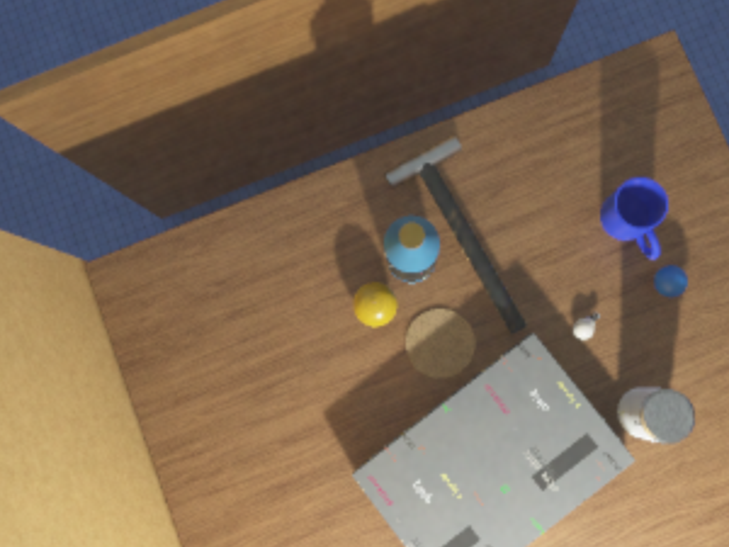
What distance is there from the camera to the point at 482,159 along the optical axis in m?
1.237

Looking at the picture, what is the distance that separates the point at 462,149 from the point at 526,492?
47.1cm

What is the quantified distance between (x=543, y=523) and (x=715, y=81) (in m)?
1.209

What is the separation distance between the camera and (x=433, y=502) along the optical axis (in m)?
1.131

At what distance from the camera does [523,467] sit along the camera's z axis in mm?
1130

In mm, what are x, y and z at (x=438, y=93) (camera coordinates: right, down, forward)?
(155, -373, 1832)

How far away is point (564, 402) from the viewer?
1.137 metres

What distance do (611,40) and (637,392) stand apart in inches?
41.90

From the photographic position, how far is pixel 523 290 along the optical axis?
1213 millimetres

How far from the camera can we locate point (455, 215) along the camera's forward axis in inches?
47.41

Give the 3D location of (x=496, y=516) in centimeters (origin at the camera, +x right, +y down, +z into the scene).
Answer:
(16.9, 30.9, 112.5)

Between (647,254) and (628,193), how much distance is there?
0.096m

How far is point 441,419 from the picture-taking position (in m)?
1.142

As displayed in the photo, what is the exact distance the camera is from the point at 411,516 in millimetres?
1130

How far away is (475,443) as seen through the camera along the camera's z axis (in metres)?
1.136

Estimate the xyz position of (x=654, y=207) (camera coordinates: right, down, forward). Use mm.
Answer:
(388, -87, 1181)
